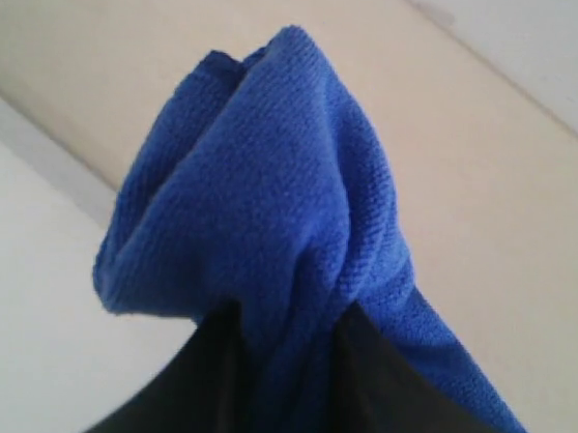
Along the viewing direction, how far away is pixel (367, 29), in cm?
24.1
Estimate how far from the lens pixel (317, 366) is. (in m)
0.095
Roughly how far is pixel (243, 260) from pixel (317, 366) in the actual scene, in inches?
0.9
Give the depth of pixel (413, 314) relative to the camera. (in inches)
4.6
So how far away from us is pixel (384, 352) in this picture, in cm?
8.3
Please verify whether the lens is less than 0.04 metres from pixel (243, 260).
no
